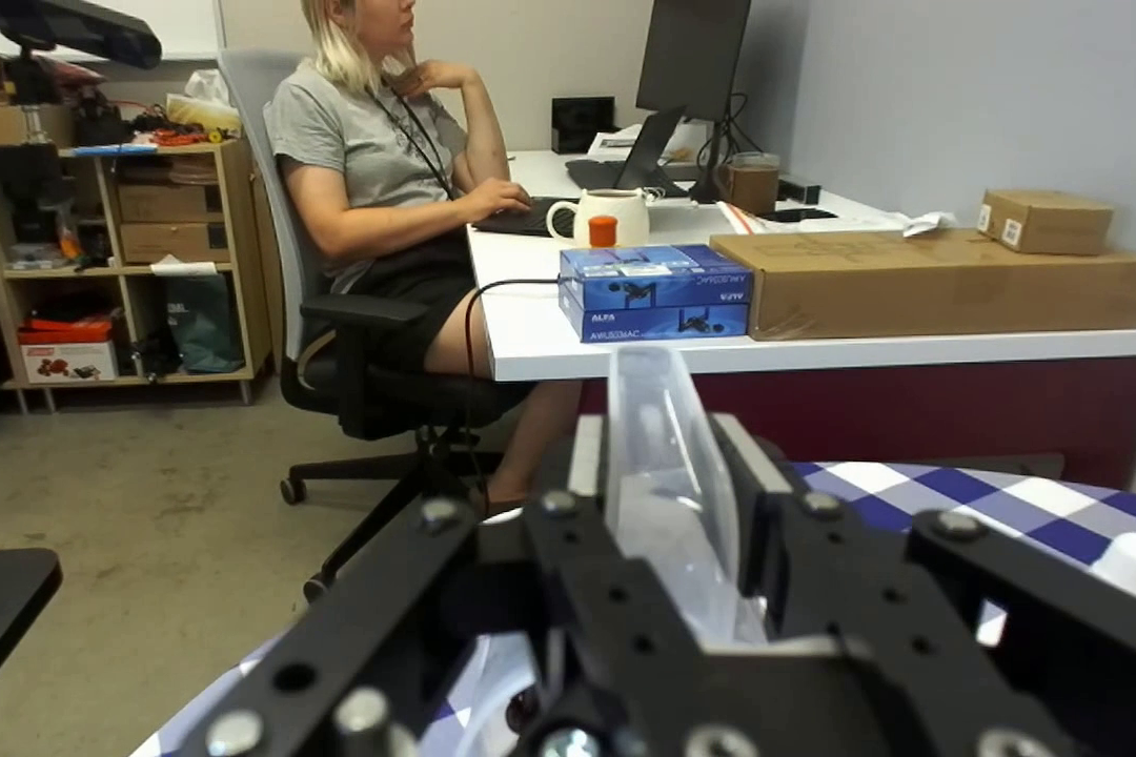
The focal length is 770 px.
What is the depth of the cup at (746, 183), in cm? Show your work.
True span ≈ 9.3 cm
Opposite edges: (724, 183), (777, 183)
Span in the image = 777 - 724 = 53 px
Depth = focal length · true span / span in the image = 770 · 9.3 / 53 = 135.1 cm
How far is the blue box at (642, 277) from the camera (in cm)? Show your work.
True span ≈ 20.8 cm
Opposite edges: (561, 281), (751, 273)
Span in the image = √((751 - 561)² + (281 - 273)²) = 190 px
Depth = focal length · true span / span in the image = 770 · 20.8 / 190 = 84.3 cm
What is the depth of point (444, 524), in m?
0.117
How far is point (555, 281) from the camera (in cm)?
98.1
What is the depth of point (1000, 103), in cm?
105.7
